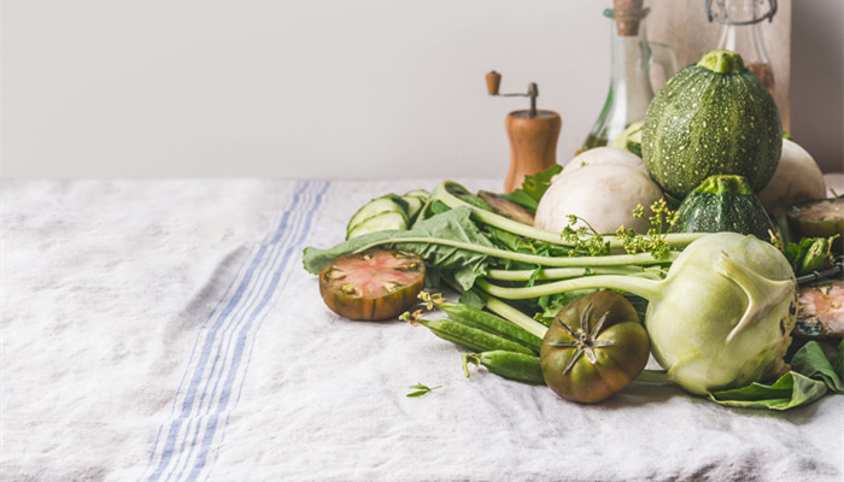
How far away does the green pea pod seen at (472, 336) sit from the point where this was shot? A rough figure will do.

The green pea pod seen at (472, 336) lies at roughly 88 cm from the camera.

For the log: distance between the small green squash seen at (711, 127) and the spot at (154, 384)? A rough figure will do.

The distance separating the small green squash seen at (711, 127) and the spot at (154, 384) is roughly 45 cm.

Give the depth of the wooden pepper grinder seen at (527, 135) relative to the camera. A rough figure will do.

The distance from the camera to the wooden pepper grinder seen at (527, 135) comes out to 124 cm.

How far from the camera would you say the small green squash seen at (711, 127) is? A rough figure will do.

The distance from the camera to the small green squash seen at (711, 127) comes out to 92 cm.

